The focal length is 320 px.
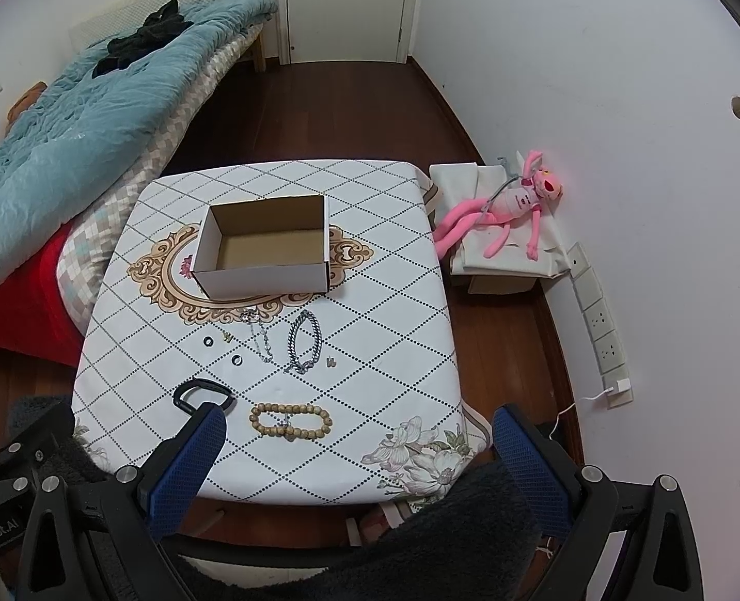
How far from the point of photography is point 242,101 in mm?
1513

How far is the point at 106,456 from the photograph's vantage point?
28.8 centimetres

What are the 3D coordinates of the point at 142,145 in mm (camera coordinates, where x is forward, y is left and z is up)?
(550, 535, 380)

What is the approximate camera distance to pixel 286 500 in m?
0.31

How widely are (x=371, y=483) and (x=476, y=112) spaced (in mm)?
1435

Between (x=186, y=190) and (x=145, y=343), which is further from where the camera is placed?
(x=186, y=190)

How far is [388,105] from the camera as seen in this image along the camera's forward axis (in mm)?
1550

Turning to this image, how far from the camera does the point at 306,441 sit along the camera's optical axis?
0.34 meters

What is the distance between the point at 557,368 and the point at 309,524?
82.6cm

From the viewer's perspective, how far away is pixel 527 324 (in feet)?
3.11

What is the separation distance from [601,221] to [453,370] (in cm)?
60.2

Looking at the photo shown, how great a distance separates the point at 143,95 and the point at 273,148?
0.79 meters

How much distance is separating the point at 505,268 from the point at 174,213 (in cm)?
78.3

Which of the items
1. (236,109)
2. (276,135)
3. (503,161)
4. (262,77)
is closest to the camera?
(503,161)

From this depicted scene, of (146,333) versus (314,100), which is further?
(314,100)

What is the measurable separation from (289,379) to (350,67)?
229.1 cm

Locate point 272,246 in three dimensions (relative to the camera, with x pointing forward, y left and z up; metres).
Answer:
(0.467, 0.148, 0.083)

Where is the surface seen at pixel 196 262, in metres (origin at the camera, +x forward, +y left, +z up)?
(0.370, 0.225, 0.052)

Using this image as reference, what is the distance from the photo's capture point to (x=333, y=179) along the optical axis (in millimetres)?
552

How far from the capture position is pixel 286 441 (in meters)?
0.34

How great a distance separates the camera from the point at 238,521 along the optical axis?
2.000 ft

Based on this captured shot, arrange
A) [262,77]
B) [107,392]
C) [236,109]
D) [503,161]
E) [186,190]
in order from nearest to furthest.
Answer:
1. [107,392]
2. [186,190]
3. [503,161]
4. [236,109]
5. [262,77]

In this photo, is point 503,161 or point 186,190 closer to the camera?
point 186,190
